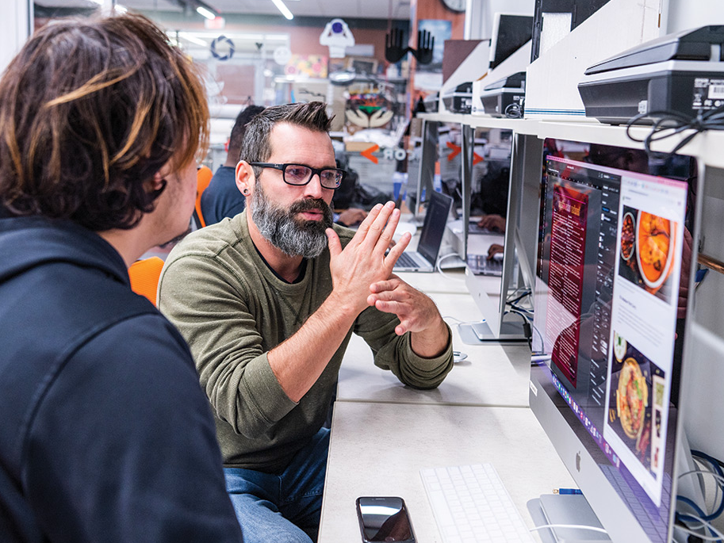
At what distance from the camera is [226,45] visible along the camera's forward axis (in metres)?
5.37

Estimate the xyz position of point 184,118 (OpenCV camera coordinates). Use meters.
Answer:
(-0.20, -0.17, 0.77)

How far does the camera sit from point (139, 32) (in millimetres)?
763

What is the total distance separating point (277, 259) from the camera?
155 cm

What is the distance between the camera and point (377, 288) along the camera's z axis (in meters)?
1.35

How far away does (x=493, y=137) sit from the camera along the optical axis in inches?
84.4

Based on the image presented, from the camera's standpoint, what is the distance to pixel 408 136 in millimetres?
4716

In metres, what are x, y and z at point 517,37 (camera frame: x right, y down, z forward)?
(0.58, -0.87, 2.52)

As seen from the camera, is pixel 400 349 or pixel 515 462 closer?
pixel 515 462

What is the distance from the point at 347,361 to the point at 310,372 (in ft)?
1.72

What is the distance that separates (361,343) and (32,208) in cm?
134

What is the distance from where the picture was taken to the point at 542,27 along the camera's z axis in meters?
1.78

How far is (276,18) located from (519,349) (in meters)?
7.55

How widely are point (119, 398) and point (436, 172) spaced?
10.4ft

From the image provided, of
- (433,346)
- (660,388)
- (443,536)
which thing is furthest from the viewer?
(433,346)

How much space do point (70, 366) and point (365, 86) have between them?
4405mm

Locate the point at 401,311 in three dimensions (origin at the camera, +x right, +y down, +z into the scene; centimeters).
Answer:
(8, 8, 144)

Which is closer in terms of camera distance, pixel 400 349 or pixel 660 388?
pixel 660 388

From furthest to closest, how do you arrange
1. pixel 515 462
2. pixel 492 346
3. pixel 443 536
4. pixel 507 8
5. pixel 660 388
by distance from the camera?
pixel 507 8, pixel 492 346, pixel 515 462, pixel 443 536, pixel 660 388

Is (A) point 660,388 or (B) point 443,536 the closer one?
(A) point 660,388

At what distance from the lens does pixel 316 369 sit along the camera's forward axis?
129cm

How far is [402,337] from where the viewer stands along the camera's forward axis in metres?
1.61

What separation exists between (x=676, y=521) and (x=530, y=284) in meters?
0.98
